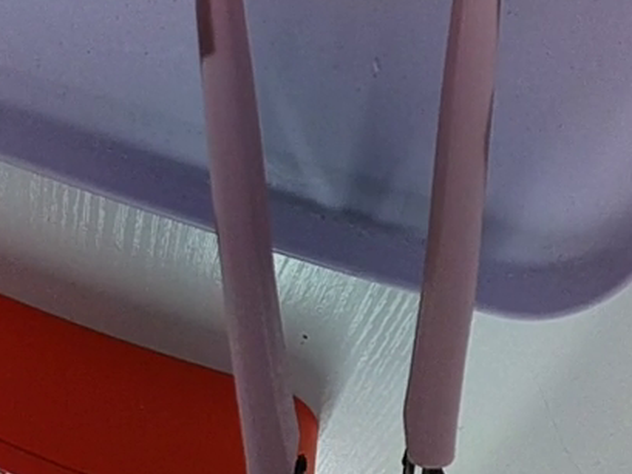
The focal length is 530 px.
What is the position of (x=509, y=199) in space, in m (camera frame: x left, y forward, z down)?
(-0.049, 0.128, -0.009)

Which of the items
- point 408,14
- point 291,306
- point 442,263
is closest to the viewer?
point 442,263

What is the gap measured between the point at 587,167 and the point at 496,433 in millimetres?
104

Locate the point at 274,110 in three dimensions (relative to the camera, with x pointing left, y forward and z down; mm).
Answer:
(10, 122, -30)

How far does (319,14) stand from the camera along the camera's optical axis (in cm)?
11.0

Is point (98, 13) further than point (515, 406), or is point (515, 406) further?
point (515, 406)

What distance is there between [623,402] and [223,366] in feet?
0.469

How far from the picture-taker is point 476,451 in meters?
0.182

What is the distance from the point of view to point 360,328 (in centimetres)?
15.5

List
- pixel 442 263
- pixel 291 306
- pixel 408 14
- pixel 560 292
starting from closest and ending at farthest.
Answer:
pixel 442 263, pixel 408 14, pixel 560 292, pixel 291 306

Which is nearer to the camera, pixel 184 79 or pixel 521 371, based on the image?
pixel 184 79

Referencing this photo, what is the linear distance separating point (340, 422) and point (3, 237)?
0.420ft

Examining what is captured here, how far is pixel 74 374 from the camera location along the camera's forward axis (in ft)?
0.489

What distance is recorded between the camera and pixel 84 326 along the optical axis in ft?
0.544

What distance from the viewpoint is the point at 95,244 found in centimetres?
14.9

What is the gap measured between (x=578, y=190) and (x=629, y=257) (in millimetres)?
24

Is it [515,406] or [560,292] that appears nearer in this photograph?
[560,292]

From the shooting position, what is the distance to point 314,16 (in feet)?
0.361

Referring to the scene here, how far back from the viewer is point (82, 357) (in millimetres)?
155

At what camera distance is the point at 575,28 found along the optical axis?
0.344ft

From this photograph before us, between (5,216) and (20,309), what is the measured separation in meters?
0.034

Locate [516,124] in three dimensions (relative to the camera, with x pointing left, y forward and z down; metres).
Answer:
(-0.048, 0.118, -0.027)

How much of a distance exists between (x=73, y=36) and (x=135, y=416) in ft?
0.345
